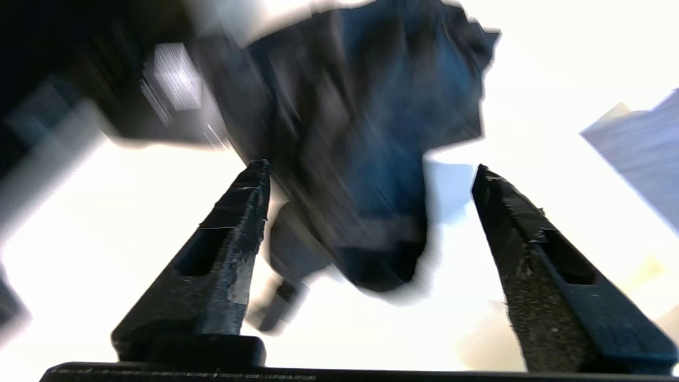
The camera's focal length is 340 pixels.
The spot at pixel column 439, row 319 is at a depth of 0.395 m.
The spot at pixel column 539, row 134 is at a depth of 0.248 m.
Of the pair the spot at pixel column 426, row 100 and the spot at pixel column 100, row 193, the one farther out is the spot at pixel column 100, row 193.
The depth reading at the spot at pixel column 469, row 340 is 0.388 m.
